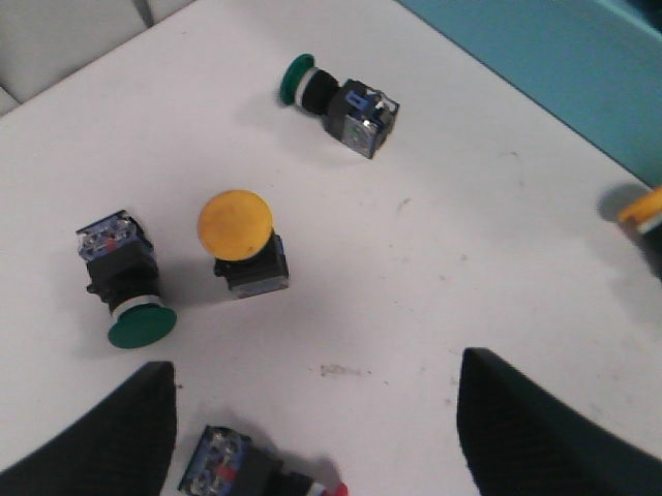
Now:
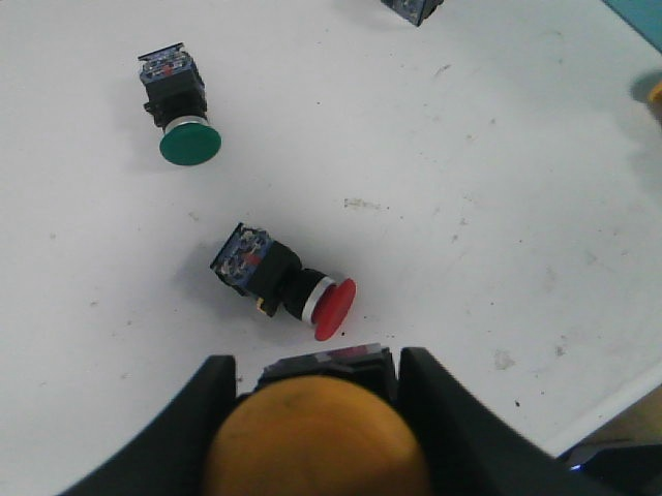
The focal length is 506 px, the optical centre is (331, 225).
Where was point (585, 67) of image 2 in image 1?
[550, 190]
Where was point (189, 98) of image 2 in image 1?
[137, 275]
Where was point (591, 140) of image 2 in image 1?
[569, 269]
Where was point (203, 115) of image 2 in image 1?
[154, 290]
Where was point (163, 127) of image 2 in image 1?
[111, 311]
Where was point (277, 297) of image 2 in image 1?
out of view
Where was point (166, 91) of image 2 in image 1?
[110, 269]
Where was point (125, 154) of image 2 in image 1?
[69, 338]
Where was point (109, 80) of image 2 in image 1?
[47, 252]
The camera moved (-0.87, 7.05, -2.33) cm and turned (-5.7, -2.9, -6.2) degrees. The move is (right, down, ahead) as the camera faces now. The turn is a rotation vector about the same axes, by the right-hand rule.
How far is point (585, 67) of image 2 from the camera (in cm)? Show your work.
In image 1: (550, 190)
Lens distortion: small
Without the rotation = (550, 190) rotated by (5.7, 2.9, 6.2) degrees = (589, 164)
Disparity in y = 164 − 67 = 97 px
Pixels from centre = 164 − 225 = -61 px
Depth = (focal length × move down − pixels from centre × move ahead) / disparity = (506 × 7.05 − (-61) × (-2.33)) / 97 = (3567.3 − 142.13) / 97 = 3425.17 / 97 = 35.3 cm
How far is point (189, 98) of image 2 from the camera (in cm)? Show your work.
In image 1: (137, 275)
Lens distortion: small
Without the rotation = (137, 275) rotated by (5.7, 2.9, 6.2) degrees = (165, 205)
Disparity in y = 205 − 98 = 107 px
Pixels from centre = 205 − 225 = -20 px
Depth = (focal length × move down − pixels from centre × move ahead) / disparity = (506 × 7.05 − (-20) × (-2.33)) / 107 = (3567.3 − 46.6) / 107 = 3520.7 / 107 = 32.9 cm
